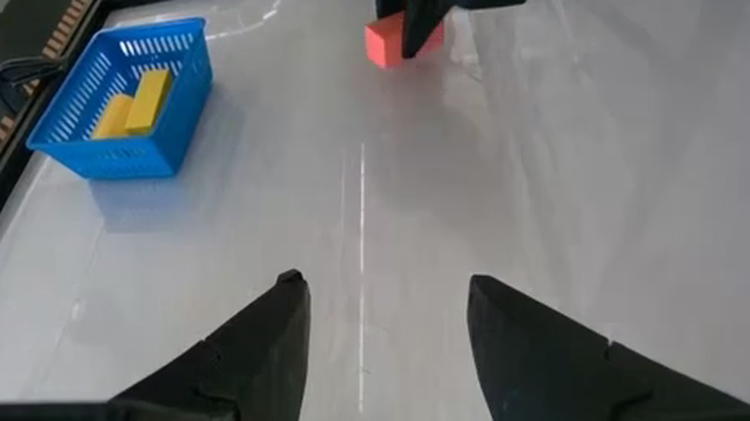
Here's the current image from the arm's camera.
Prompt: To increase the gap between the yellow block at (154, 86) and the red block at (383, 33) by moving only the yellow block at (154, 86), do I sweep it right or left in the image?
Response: left

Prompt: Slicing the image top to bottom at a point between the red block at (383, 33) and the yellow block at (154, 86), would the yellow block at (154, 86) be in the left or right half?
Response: left

